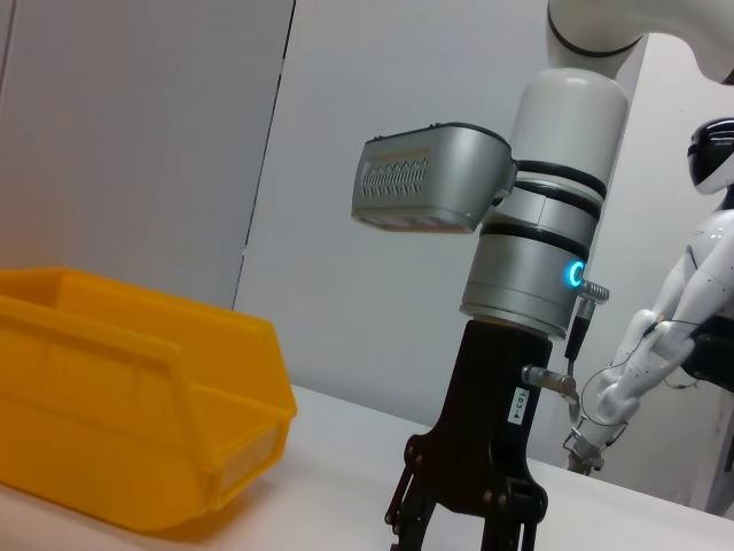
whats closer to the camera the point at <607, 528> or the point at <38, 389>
The point at <38, 389>, by the look of it.

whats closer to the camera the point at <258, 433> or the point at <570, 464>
The point at <258, 433>, by the look of it.

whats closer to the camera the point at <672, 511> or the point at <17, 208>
The point at <17, 208>, by the look of it.

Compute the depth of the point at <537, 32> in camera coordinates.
Maybe 77.2cm.

